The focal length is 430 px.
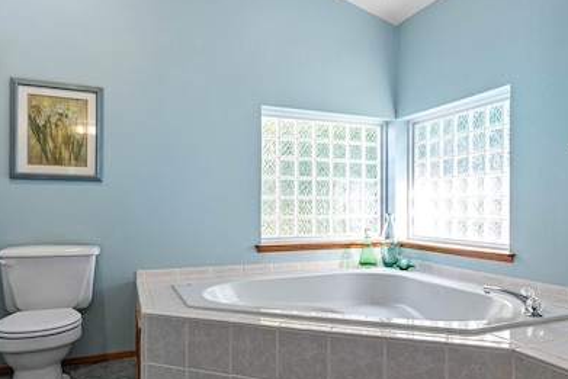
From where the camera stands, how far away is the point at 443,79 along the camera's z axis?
284cm

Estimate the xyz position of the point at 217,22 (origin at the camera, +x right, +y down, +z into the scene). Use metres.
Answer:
(-0.42, -1.08, 2.91)

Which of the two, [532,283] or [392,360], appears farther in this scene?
[532,283]

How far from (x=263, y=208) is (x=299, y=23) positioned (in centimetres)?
133

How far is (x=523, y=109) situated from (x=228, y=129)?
5.86 ft

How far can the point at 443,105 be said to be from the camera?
112 inches

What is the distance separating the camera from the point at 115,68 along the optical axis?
2.70 m

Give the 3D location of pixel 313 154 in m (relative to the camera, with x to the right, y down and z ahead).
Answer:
(0.23, -0.26, 3.25)

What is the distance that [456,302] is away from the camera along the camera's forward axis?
89.1 inches

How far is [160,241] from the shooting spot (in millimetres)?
2742

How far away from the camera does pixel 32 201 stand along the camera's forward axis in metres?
2.54

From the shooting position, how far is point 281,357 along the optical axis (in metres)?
1.64

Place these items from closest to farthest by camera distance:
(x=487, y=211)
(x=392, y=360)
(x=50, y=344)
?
(x=392, y=360) → (x=50, y=344) → (x=487, y=211)

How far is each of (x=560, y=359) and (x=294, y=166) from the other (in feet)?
7.26

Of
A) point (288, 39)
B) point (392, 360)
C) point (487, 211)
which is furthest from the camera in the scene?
point (288, 39)

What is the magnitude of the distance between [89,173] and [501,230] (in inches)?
97.3

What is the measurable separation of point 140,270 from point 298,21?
1.99 meters

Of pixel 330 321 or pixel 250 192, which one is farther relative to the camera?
pixel 250 192

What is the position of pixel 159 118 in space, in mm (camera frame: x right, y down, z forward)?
(-759, -433, 2760)

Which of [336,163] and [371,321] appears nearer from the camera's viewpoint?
[371,321]

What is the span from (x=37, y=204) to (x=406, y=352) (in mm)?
2164

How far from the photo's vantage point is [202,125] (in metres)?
2.85

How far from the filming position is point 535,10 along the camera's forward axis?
220 centimetres
